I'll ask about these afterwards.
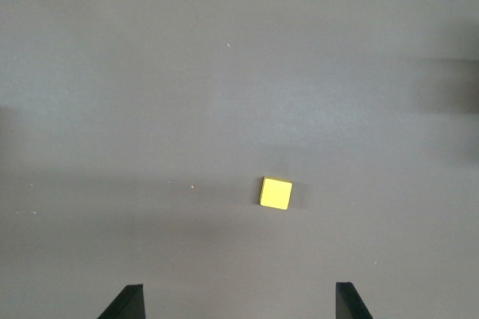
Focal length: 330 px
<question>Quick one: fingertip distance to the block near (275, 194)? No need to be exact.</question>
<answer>419 millimeters</answer>
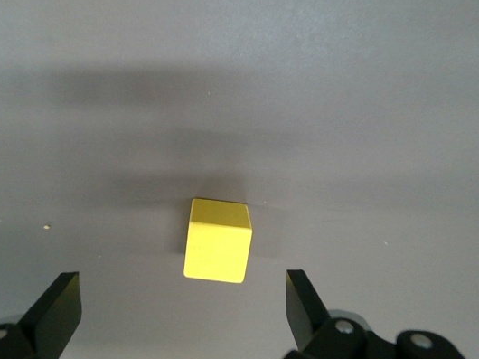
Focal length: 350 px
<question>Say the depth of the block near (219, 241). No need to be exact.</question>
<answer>271 millimeters</answer>
